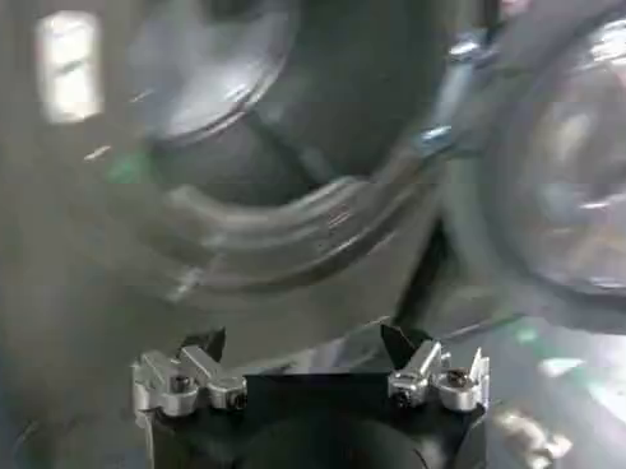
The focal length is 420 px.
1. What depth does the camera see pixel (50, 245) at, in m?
It's roughly 0.419 meters from the lens.
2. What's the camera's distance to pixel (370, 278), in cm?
70.6 centimeters.
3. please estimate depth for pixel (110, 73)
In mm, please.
343 millimeters.
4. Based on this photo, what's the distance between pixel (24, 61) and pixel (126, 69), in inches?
Estimated: 2.9 inches.
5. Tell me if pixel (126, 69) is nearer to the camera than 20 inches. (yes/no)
Yes.
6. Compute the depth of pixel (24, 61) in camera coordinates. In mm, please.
I'd estimate 314 millimeters.
